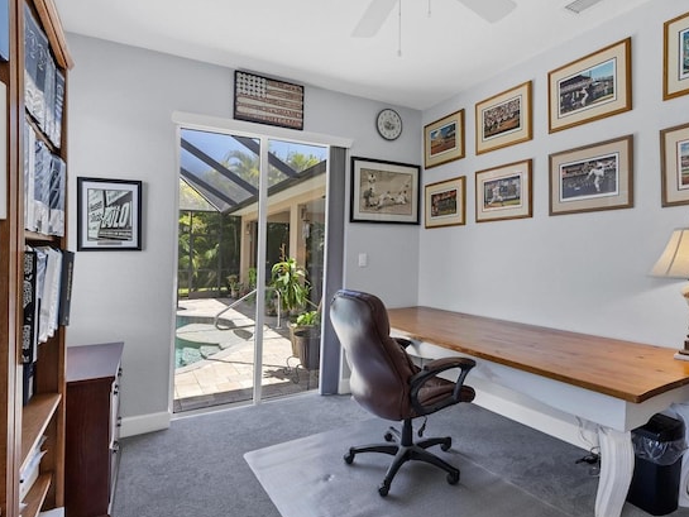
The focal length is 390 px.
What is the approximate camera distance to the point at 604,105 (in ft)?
7.86

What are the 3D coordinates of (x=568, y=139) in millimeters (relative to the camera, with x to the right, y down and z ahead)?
(1508, -800, 2611)

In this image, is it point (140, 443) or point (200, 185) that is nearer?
point (140, 443)

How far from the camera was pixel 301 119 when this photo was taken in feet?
10.8

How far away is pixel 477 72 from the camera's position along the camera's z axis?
307 cm

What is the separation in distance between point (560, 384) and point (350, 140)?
255 cm

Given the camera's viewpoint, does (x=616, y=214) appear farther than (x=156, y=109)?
No

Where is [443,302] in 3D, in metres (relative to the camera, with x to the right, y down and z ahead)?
(0.92, 0.41, 3.63)

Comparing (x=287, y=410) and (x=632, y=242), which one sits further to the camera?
(x=287, y=410)

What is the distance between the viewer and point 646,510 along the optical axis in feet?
6.15

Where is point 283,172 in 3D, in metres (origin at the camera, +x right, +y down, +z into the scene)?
(-0.52, -0.74, 3.37)

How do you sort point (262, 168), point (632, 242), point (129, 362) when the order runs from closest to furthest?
point (632, 242), point (129, 362), point (262, 168)

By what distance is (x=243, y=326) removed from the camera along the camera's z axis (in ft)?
10.7

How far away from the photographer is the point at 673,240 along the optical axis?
6.24 feet

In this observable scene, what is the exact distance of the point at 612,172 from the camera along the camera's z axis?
236cm

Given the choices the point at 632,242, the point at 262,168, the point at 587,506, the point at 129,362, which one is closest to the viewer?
the point at 587,506

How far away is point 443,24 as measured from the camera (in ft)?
7.90

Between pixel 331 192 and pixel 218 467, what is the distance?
2.23 meters

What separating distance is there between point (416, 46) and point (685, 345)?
7.72 feet

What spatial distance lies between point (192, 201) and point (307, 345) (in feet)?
5.12

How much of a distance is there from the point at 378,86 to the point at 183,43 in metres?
1.54

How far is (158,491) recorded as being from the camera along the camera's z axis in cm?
205

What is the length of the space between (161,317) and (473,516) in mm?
2294
